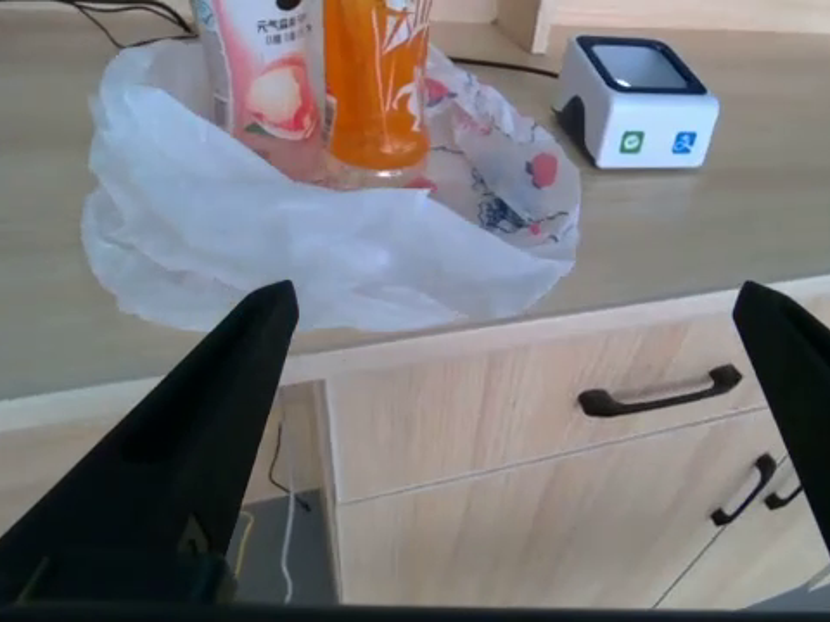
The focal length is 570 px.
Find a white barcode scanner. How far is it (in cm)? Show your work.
Location: (635, 106)
Endpoints: (558, 99), (718, 109)
Span in the image = sqrt((718 - 558)^2 + (109 - 99)^2) = 160 px
Actual span: about 12.6 cm
Depth = focal length * actual span / span in the image = 570 * 12.6 / 160 = 44.9 cm
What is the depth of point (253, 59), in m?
0.302
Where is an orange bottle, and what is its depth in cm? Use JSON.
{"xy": [377, 28], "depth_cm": 31.1}
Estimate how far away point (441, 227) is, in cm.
22.0
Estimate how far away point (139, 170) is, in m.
0.214
